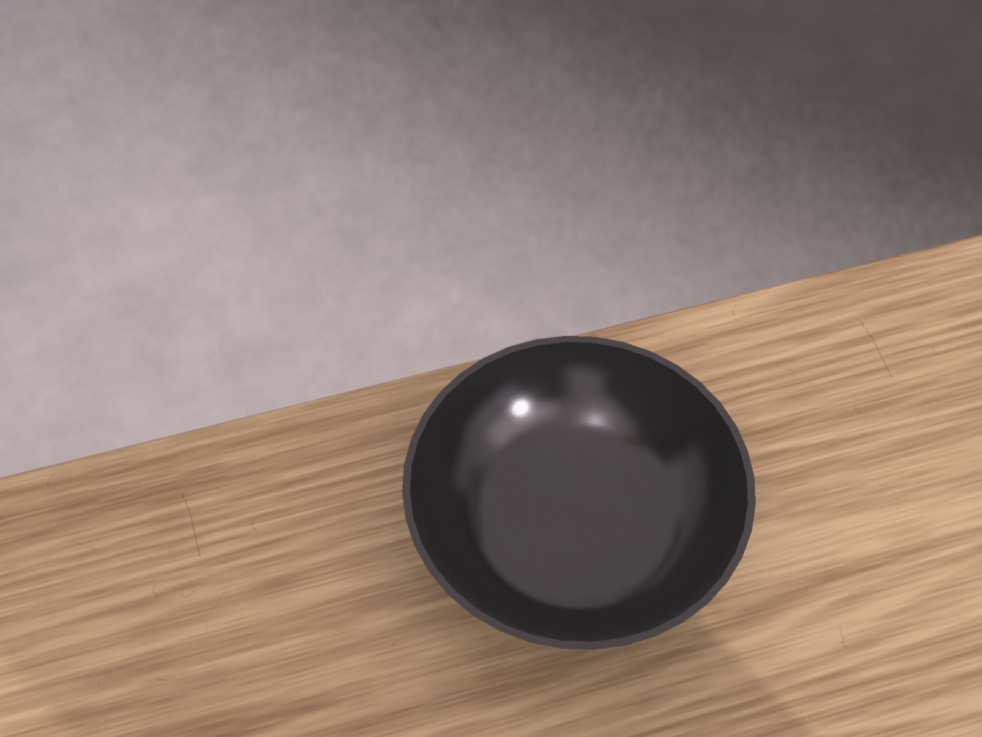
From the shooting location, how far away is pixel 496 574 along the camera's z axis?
0.669 meters

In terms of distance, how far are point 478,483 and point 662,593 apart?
8.7 centimetres

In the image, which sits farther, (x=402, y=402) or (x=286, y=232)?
(x=286, y=232)

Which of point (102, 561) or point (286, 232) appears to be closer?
point (102, 561)

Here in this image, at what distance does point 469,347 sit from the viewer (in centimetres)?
184.1

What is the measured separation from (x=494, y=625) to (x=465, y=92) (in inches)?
57.71

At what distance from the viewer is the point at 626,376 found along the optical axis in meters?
0.694

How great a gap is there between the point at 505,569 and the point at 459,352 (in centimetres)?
117.0

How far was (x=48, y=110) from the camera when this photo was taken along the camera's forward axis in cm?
201.0

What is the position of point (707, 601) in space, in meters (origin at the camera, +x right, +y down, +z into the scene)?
(0.080, 0.086, 0.631)

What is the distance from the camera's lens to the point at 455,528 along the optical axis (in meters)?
0.672

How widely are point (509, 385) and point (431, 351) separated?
114.7cm

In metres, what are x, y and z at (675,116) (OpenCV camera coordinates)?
(0.217, -0.296, 2.012)

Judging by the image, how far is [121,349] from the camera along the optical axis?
6.026 feet

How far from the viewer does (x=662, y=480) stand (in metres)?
0.691

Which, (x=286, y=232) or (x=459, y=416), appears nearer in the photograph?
(x=459, y=416)

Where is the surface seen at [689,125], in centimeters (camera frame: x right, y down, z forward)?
(23.2, -28.5, 200.5)

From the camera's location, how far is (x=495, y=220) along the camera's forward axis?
6.334 ft

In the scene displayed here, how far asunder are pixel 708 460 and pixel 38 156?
1457mm

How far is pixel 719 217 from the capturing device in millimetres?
1935

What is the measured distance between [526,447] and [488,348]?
1142mm
